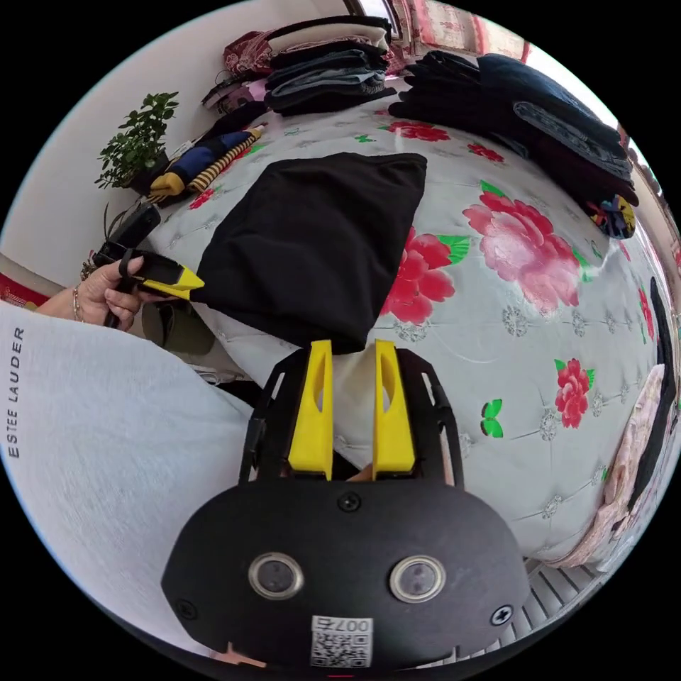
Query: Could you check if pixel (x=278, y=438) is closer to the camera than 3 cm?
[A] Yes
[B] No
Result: B
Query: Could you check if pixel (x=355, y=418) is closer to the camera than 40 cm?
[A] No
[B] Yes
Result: B
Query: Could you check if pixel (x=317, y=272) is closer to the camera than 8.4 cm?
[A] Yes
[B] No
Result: B
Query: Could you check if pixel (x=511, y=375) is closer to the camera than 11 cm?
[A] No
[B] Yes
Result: A
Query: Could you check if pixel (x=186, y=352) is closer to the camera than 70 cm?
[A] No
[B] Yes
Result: A
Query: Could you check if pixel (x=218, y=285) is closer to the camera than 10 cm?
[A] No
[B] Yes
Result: A
